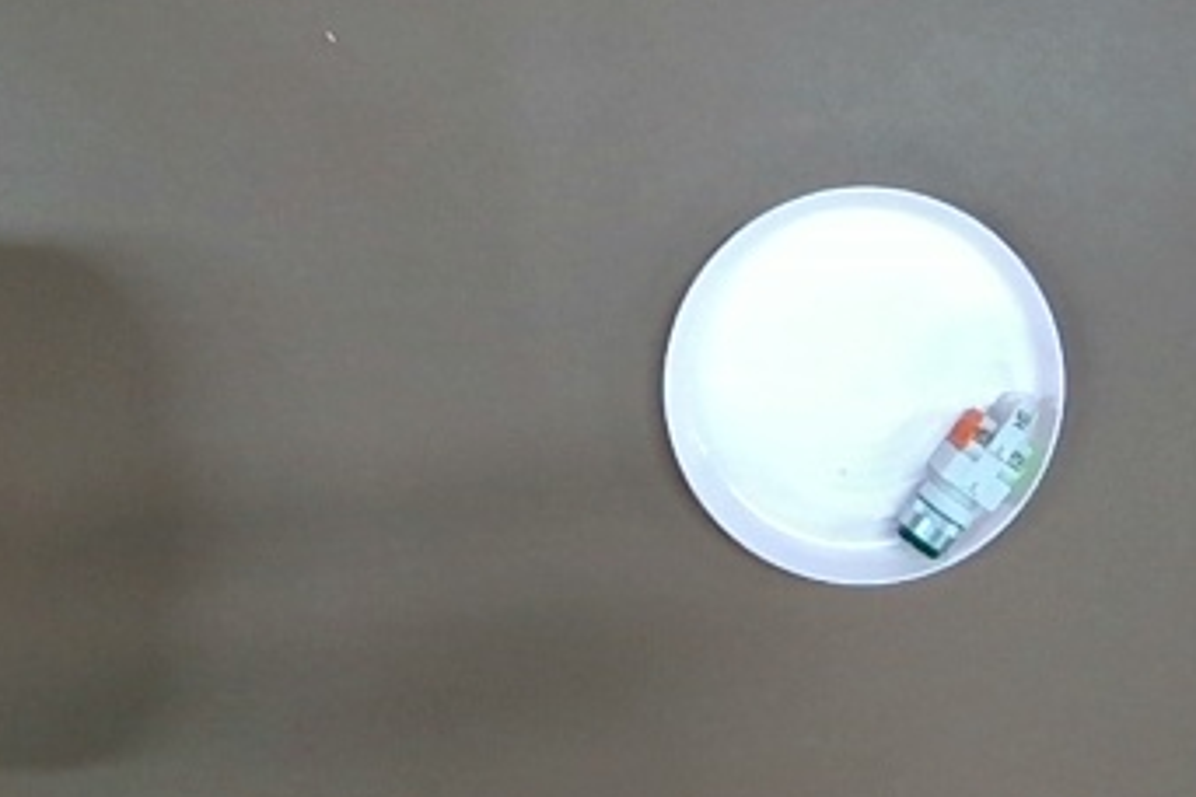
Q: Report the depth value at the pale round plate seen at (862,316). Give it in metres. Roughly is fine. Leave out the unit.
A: 0.64
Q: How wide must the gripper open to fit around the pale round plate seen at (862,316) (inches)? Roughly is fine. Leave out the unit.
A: 7
